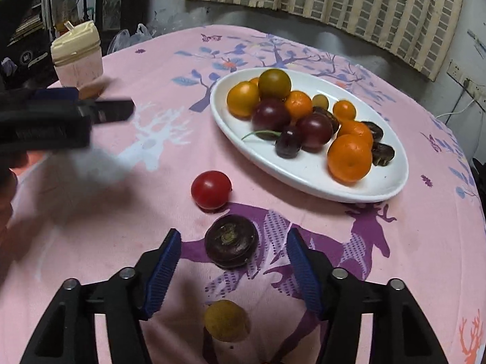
1. Teleop here, how wide is the red tomato so I can set the jaws?
1. 4.9 centimetres
2. 7.7 centimetres
3. 3.1 centimetres
3
2. Now determine: the orange at x=349, y=153 or the white oval plate, which is farther from the camera?
1. the orange
2. the white oval plate
2
